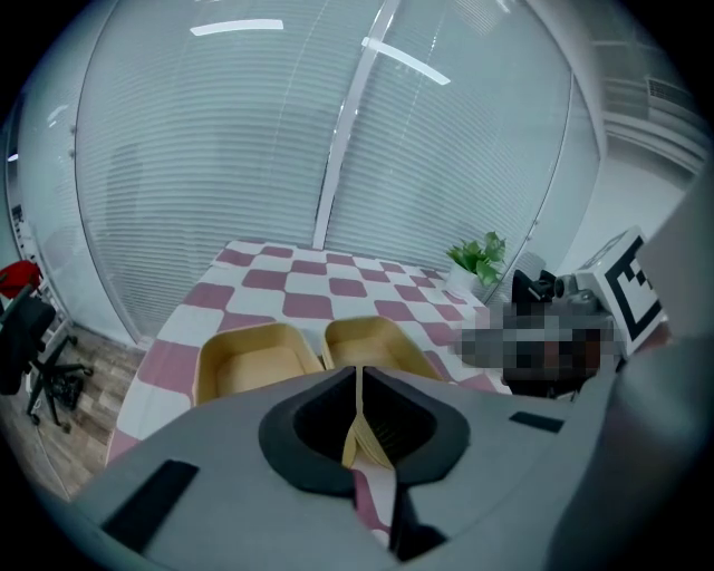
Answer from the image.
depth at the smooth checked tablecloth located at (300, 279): 35 cm
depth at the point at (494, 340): 11 cm
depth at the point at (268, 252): 40 cm
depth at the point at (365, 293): 37 cm
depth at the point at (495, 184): 52 cm
